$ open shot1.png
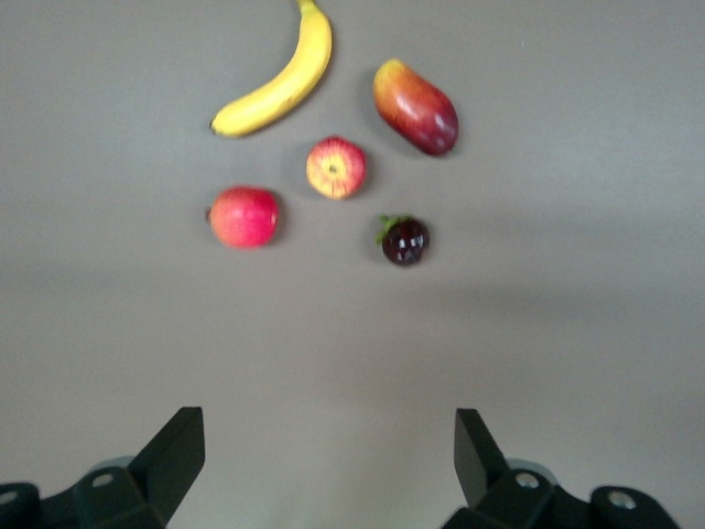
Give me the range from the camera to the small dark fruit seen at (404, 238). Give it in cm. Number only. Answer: 50.2
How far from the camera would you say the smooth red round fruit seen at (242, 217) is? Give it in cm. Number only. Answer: 48.9
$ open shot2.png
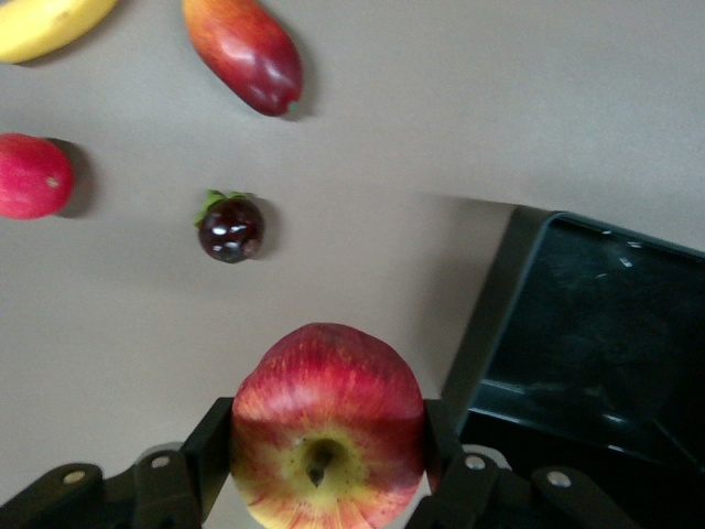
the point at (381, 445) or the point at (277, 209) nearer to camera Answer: point at (381, 445)
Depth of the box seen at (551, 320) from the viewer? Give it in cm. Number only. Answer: 42.5
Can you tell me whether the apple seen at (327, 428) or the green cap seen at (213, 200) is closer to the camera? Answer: apple
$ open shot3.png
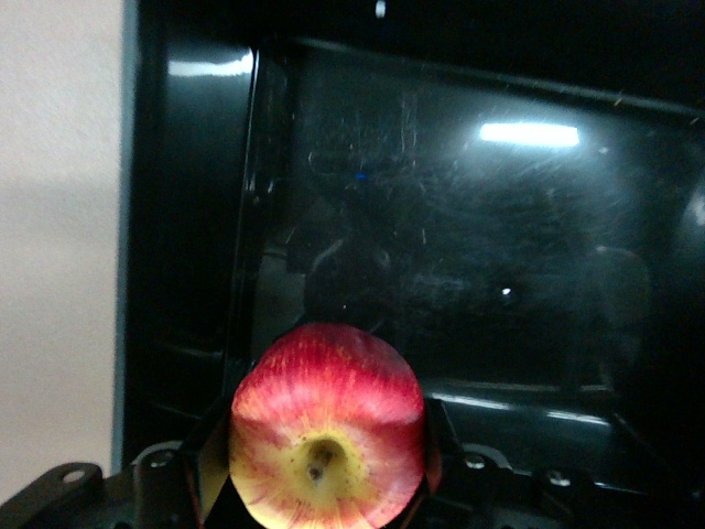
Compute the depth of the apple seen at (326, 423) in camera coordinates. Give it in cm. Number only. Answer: 12.7
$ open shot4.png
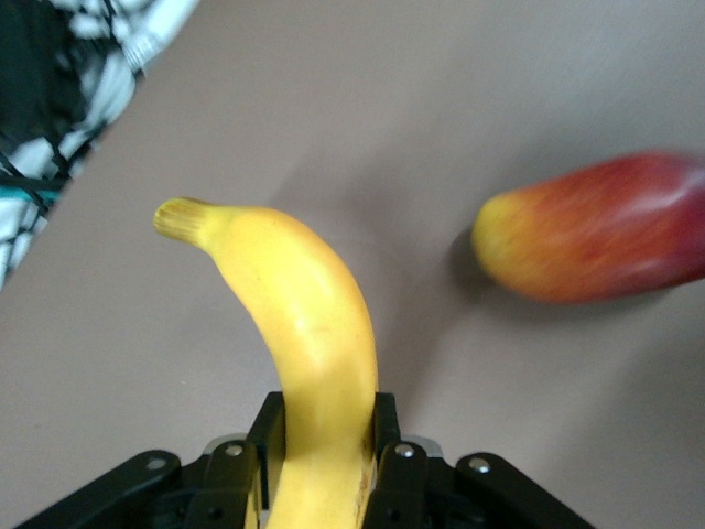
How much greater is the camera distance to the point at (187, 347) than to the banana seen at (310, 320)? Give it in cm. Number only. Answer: 13.9
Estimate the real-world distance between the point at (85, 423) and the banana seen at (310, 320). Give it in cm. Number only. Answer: 24.8
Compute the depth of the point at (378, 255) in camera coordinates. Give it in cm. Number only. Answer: 25.2
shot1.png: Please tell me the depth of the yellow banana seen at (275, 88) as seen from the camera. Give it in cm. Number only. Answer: 48.6
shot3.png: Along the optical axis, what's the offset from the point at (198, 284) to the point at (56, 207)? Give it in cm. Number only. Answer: 4.1
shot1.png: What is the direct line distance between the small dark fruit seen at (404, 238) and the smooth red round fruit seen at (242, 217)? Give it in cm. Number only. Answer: 18.9
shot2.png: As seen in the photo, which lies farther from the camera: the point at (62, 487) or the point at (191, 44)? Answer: point at (191, 44)
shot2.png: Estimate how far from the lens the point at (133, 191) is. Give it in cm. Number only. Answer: 41.9
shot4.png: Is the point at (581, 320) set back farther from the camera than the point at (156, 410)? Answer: no
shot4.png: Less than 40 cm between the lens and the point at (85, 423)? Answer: yes
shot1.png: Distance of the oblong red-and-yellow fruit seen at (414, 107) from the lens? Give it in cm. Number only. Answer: 46.4
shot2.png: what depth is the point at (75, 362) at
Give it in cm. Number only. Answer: 48.5
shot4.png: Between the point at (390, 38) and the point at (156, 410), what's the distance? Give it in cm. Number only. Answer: 27.6
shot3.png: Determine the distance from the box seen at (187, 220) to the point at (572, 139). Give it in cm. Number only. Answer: 18.4
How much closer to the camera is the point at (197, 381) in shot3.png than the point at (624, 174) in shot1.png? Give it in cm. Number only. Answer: 31.6
